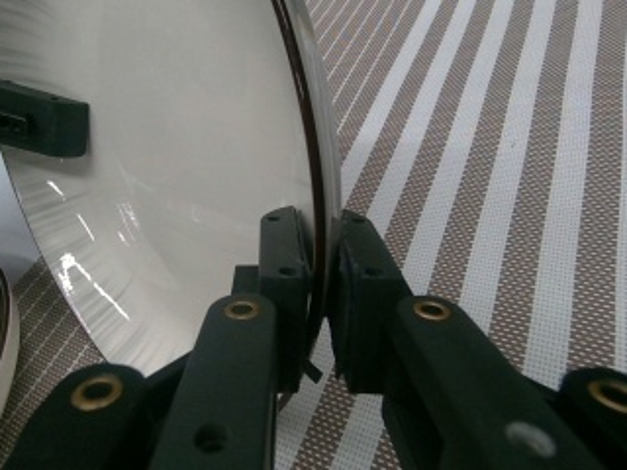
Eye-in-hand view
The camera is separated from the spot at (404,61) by 26 cm.
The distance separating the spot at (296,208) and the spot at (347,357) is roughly 4 cm.
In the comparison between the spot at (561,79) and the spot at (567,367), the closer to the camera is the spot at (567,367).
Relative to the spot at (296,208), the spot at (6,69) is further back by 5 cm.
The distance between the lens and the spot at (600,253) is 15 cm.
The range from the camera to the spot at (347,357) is 8 cm.
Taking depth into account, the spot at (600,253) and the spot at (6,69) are 24 cm apart.
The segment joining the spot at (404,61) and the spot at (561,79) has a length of 8 cm.
